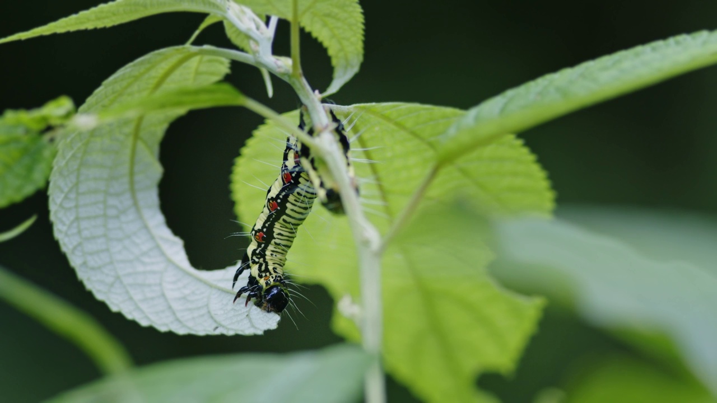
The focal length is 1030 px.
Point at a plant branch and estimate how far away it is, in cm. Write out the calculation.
Position in the image: (336, 169)
Endpoints: (247, 9), (385, 398)
Span in pixels = √((385 − 247)² + (398 − 9)²) = 413 px
True span ≈ 6.4 cm
Depth = focal length × true span / span in pixels = 1030 × 6.4 / 413 = 16.0 cm
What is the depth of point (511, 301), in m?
0.214
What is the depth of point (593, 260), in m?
0.130
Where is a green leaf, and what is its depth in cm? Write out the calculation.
Position in the image: (131, 208)
Endpoints: (112, 76), (166, 328)
Span in pixels = √((166 − 112)² + (328 − 76)²) = 258 px
True span ≈ 5.0 cm
Depth = focal length × true span / span in pixels = 1030 × 5.0 / 258 = 20.0 cm
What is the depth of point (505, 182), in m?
0.206
